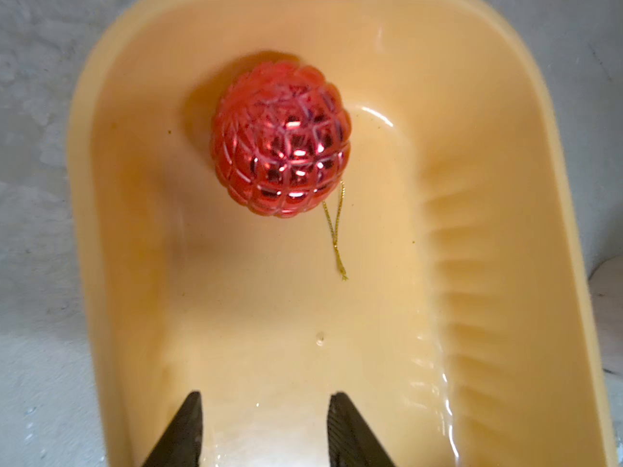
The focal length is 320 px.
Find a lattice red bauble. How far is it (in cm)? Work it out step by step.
Location: (280, 123)
Edges: (212, 133), (349, 144)
Apparent size = sqrt((349 - 212)^2 + (144 - 133)^2) = 137 px
Real size: about 5.4 cm
Depth = focal length * real size / apparent size = 320 * 5.4 / 137 = 12.6 cm
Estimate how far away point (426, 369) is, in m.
0.174
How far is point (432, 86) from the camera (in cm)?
15.3
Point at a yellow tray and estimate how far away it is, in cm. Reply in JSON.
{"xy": [453, 335], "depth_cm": 17.7}
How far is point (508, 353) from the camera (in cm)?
15.2
